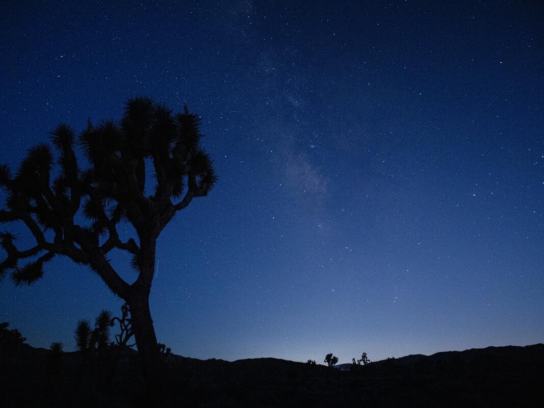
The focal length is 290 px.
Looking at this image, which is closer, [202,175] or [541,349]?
[202,175]

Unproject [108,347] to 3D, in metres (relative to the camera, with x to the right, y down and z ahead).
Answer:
(-7.07, 6.16, 12.49)

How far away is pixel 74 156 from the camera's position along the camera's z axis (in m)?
9.42

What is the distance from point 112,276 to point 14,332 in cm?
2161

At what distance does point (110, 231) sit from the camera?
29.6 feet

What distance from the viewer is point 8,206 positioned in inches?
352

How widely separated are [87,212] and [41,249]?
1.78 m

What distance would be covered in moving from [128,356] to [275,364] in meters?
18.6

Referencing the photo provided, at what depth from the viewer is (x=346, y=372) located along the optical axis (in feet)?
94.3

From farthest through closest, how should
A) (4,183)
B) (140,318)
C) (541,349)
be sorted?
(541,349) → (4,183) → (140,318)

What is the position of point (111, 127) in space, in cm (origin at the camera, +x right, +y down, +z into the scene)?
(-498, -239, 899)

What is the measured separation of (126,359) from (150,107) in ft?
109

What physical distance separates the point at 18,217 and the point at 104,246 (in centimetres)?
265

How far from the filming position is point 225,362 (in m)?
36.2

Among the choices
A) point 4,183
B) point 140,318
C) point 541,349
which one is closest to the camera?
point 140,318

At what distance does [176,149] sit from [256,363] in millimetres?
31864

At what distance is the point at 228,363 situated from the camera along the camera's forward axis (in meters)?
35.1

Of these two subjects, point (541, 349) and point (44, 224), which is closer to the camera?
point (44, 224)

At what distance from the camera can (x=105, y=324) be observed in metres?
12.3

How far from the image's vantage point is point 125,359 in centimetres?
3253

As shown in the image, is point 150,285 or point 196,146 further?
point 196,146

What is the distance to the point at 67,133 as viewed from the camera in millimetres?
9495

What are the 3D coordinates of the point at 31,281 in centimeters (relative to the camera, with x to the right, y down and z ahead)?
(-804, 260, 962)
